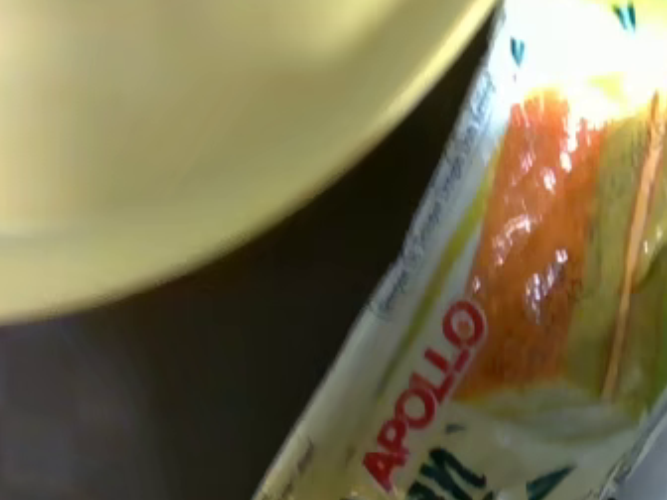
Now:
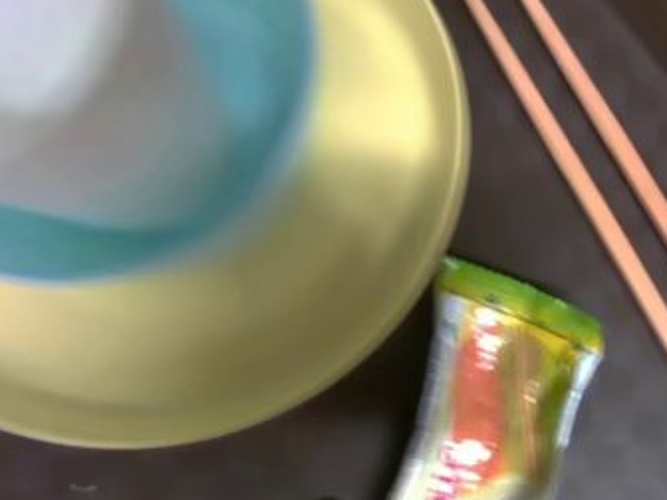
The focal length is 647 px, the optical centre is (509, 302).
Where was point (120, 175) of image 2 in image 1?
out of view
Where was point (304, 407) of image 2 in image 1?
[300, 227]
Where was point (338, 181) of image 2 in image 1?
out of view
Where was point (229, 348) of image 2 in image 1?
[142, 109]
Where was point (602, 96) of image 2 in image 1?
out of view
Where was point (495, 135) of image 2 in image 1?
out of view
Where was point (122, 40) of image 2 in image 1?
out of view
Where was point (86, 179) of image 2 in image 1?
out of view
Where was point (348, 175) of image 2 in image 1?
out of view
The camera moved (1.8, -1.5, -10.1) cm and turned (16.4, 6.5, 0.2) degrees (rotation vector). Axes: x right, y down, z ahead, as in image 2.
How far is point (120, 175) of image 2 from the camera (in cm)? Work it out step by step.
In image 1: out of view, so can't triangulate
Estimated depth ≈ 15.2 cm
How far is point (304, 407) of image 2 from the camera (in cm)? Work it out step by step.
In image 1: (300, 227)
Lens distortion: small
With the camera's turn undone = (300, 227) rotated by (-16.4, -6.5, -0.2) degrees = (213, 416)
Parallax in x = 213 − 304 = -91 px
Pixels from centre = 213 − 509 = -296 px
Depth = (focal length × move right − pixels from centre × move ahead) ÷ parallax = (647 × 1.8 − (-296) × (-10.1)) ÷ (-91) = (1164.6 − 2989.6) ÷ (-91) = -1825 ÷ (-91) = 20.1 cm
